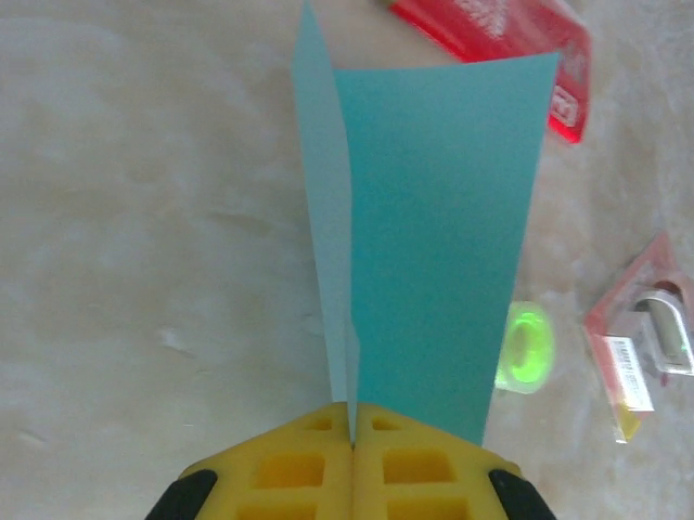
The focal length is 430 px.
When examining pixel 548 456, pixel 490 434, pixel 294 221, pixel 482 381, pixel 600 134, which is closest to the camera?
pixel 482 381

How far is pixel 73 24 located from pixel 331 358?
0.137 meters

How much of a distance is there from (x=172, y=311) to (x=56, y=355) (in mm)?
33

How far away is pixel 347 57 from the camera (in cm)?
18.1

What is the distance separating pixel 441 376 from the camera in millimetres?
143

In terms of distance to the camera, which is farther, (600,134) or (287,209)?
(600,134)

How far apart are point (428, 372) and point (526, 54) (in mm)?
193

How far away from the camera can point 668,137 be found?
0.348 metres

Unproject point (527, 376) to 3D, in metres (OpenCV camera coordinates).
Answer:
(0.090, 0.056, 0.211)

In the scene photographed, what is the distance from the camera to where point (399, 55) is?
7.75 inches

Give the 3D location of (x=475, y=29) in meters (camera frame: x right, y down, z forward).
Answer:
(0.065, -0.119, 0.213)

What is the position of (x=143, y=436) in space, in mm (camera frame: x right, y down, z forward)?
(-63, 53, 131)

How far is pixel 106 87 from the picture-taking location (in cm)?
13.2

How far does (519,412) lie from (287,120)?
18.7 centimetres

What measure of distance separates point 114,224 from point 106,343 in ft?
0.119

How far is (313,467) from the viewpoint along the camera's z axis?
0.071m

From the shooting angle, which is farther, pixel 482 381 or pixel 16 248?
pixel 482 381

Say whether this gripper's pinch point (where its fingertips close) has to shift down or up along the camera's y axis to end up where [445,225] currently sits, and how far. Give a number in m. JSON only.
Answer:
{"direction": "up", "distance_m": 0.048}

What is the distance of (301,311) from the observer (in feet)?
0.533

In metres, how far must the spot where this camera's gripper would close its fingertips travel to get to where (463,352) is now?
0.062

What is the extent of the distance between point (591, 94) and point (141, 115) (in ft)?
0.934

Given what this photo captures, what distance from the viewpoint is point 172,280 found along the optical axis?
139 mm

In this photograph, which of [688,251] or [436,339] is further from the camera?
[688,251]

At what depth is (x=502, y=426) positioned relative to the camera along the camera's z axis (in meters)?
0.218

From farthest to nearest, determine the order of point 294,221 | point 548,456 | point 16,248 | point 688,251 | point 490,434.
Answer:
point 688,251 → point 548,456 → point 490,434 → point 294,221 → point 16,248

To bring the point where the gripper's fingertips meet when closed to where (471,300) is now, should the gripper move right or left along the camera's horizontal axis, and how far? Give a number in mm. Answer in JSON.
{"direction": "right", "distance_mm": 40}

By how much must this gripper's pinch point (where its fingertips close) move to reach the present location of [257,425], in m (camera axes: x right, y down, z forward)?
(-0.032, 0.022, 0.057)
